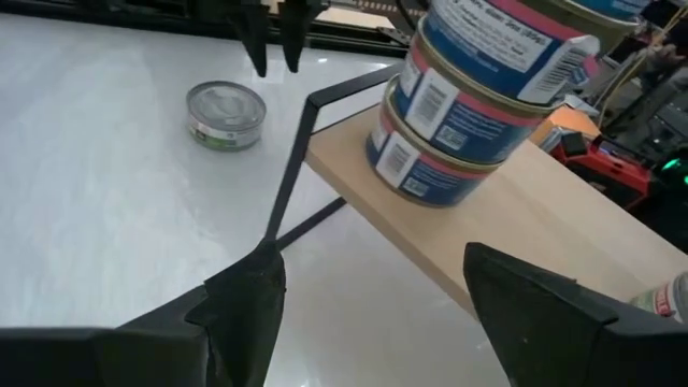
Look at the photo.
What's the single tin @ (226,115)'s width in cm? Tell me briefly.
The single tin @ (226,115) measures 8.6 cm across.
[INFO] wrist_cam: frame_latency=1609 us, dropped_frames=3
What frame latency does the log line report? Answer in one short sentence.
The log line reports a frame latency of 1609 us.
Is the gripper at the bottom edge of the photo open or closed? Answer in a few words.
It is open.
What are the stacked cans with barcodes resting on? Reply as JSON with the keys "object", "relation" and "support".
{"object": "stacked cans", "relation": "on", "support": "light wooden board"}
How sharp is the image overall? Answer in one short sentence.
The image is somewhat soft, with fine print on the labels hard to read.
